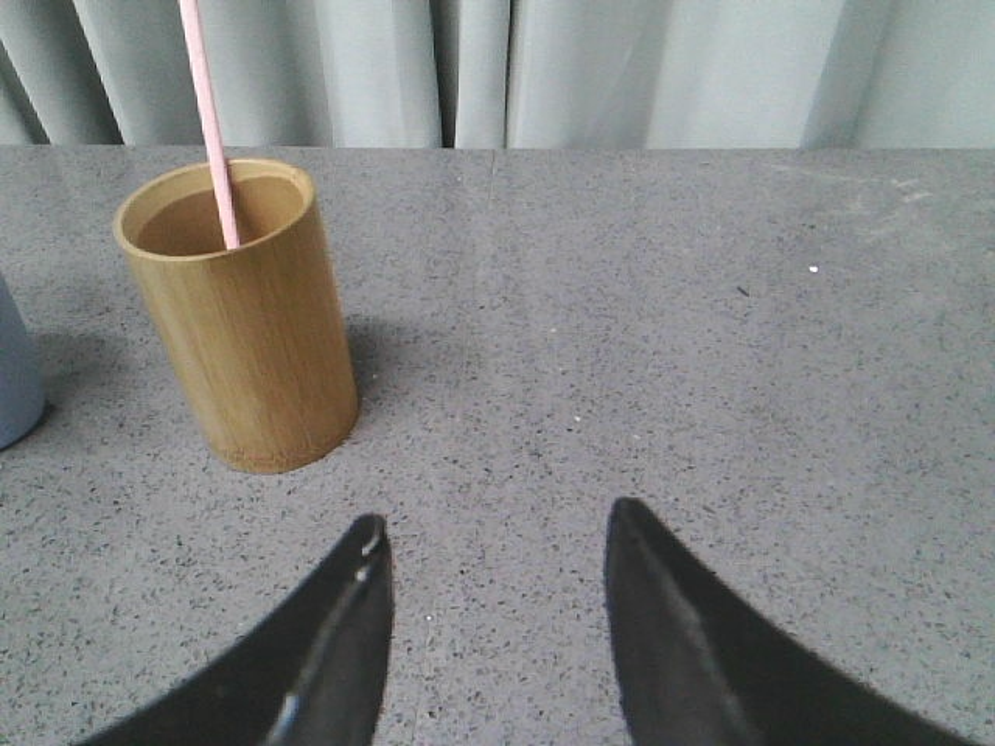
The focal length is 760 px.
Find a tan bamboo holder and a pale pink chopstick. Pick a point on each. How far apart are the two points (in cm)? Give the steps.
Tan bamboo holder: pixel (246, 317), depth ≈ 30.9 cm
Pale pink chopstick: pixel (192, 50), depth ≈ 31.7 cm
Difference in the image plane ≈ 11.3 cm
Depth difference = 31.7 - 30.9 = 0.8 cm
Total distance = √(difference in the image plane² + depth difference²) = √(11.3² + 0.8²) = 11.3 cm
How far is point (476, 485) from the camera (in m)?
0.368
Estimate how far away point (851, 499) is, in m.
0.357
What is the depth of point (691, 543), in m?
0.341
